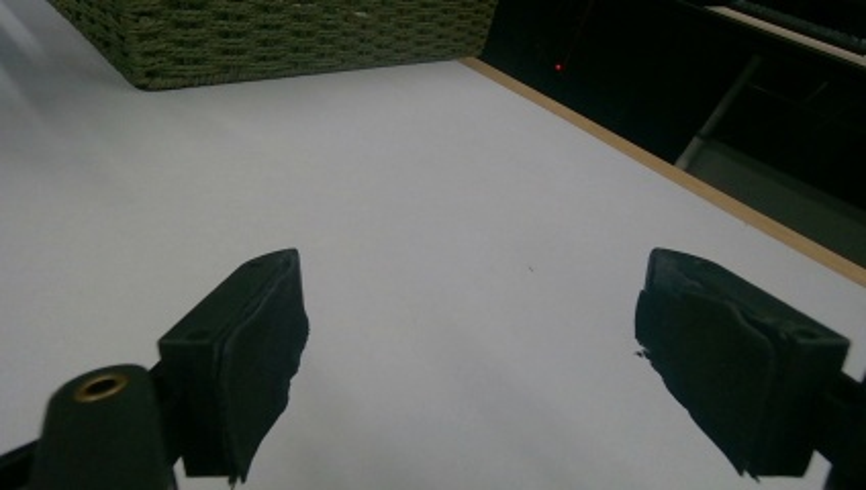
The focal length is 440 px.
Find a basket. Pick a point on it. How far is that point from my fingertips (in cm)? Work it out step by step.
Where the fingertips would meet: pixel (467, 278), depth ≈ 11.2 cm
Basket: pixel (176, 43), depth ≈ 28.7 cm
Forward = object depth - fingertip depth = 28.7 - 11.2 = 17.5 cm
Right of the fingertips ≈ -17.5 cm
Down from the fingertips ≈ -14.0 cm
Distance = sqrt(forward^2 + right^2 + down^2) = sqrt(17.5^2 + (-17.5)^2 + (-14.0)^2) = 28.4 cm
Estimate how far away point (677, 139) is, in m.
1.473
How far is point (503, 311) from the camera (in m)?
0.220
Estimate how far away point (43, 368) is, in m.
0.146
